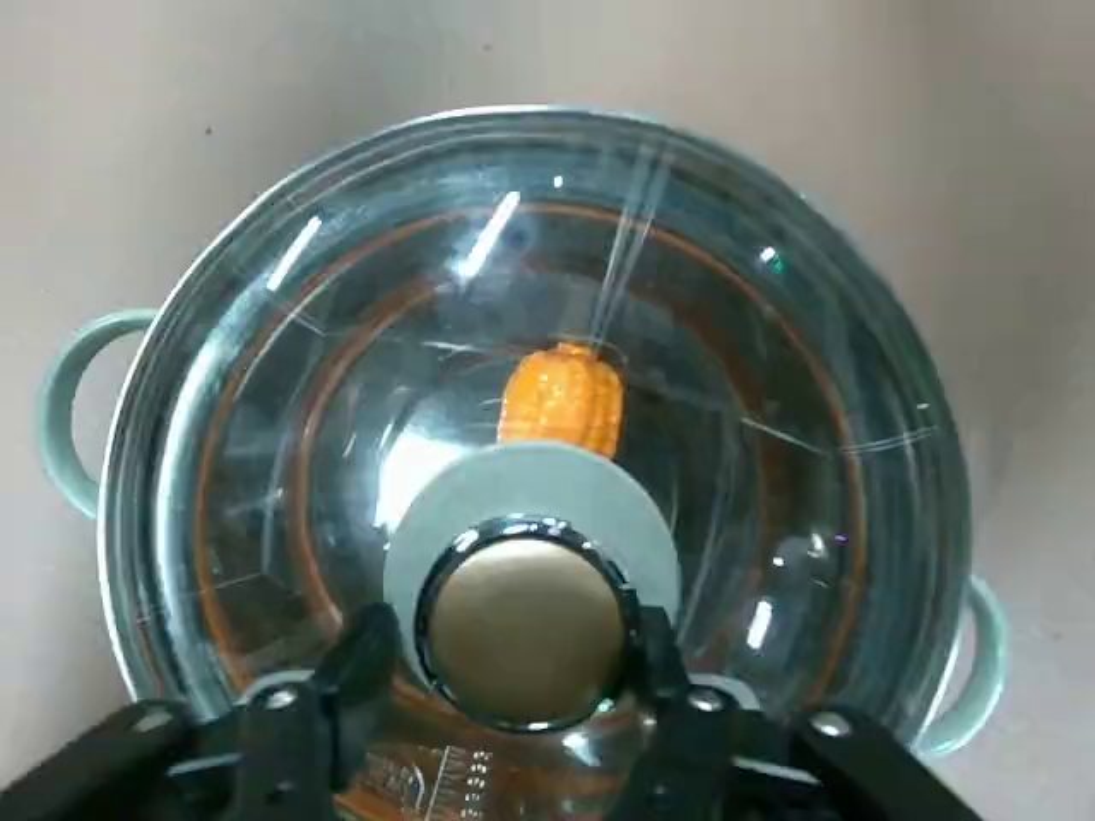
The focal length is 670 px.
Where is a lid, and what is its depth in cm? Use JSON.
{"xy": [519, 363], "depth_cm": 20.3}
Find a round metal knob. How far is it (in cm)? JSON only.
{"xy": [526, 620], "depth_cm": 13.3}
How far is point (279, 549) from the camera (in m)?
0.201
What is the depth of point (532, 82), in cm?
32.0
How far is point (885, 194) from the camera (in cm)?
32.4
